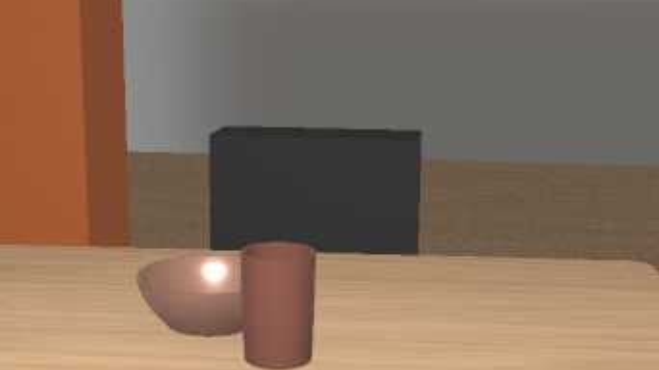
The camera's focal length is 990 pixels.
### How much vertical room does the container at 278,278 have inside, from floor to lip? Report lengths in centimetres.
6 centimeters

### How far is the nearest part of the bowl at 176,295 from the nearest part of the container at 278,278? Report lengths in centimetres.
1 centimeter

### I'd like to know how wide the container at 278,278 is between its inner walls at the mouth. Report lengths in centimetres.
4 centimeters

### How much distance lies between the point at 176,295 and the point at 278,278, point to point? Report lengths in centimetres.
8 centimeters

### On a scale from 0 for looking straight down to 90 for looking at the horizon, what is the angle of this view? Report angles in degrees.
79 degrees

